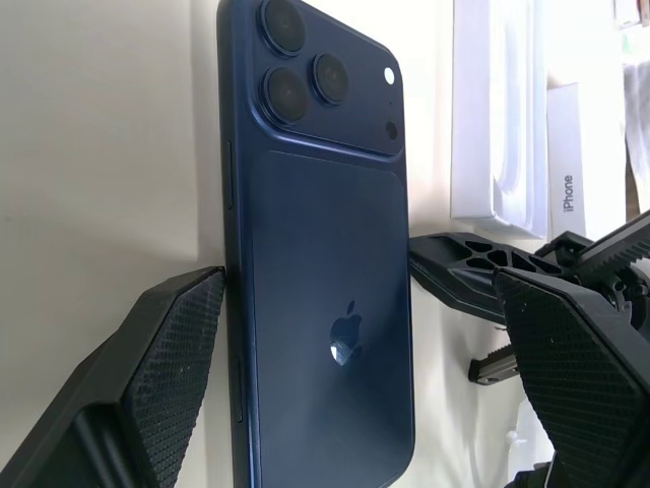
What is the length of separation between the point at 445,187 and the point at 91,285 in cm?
15.3

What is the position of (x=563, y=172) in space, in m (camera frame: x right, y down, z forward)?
(0.186, -0.059, 0.307)

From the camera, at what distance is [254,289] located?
94 millimetres

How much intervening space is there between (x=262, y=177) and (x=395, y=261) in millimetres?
57

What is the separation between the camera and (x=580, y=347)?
6.8 cm

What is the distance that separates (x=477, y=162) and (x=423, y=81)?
0.046 m

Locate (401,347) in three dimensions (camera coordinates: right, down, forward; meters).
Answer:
(0.026, 0.033, 0.134)

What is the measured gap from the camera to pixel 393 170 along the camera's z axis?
134 mm

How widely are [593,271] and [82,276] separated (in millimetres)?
168

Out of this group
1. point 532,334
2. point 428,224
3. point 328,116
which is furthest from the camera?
point 428,224

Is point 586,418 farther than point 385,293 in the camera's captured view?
No

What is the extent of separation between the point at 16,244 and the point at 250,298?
0.150 feet

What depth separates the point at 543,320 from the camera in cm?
7.9

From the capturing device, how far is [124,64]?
8.3 cm

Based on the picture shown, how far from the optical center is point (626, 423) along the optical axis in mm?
59

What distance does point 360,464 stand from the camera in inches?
4.66

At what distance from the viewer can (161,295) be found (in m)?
0.078

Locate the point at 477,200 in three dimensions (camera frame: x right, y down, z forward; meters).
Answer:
(0.072, -0.022, 0.187)

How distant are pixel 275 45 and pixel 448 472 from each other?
0.641 feet

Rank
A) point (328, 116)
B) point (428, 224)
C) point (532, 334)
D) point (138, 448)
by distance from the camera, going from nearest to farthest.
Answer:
point (138, 448)
point (532, 334)
point (328, 116)
point (428, 224)

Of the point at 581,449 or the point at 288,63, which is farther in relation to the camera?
the point at 288,63

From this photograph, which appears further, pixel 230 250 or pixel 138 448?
pixel 230 250

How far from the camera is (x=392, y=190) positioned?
0.133 meters
